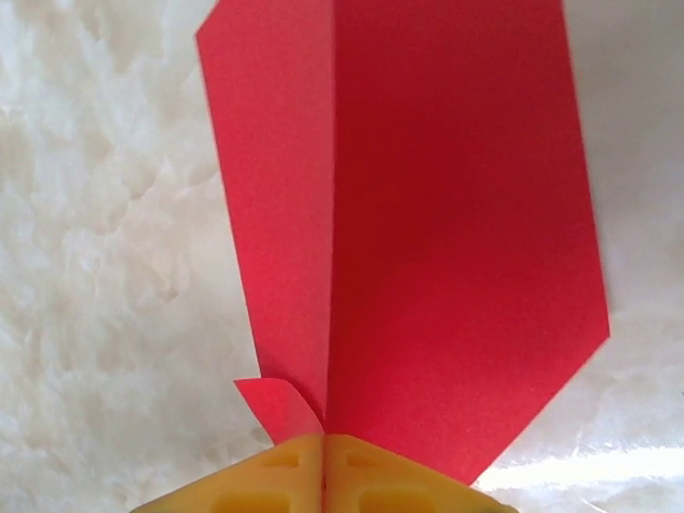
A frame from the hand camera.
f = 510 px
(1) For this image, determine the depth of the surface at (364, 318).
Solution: 15.4 centimetres
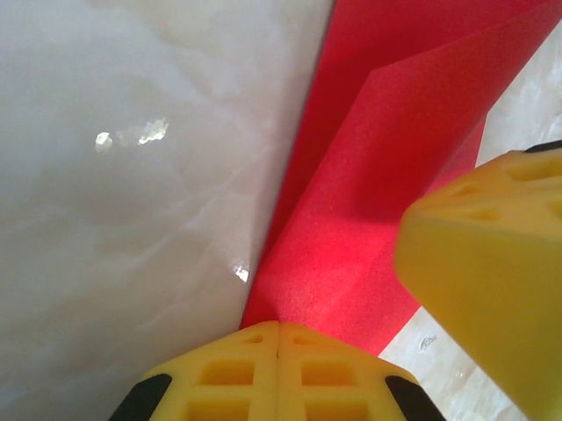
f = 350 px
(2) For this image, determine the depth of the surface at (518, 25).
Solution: 11.9 centimetres
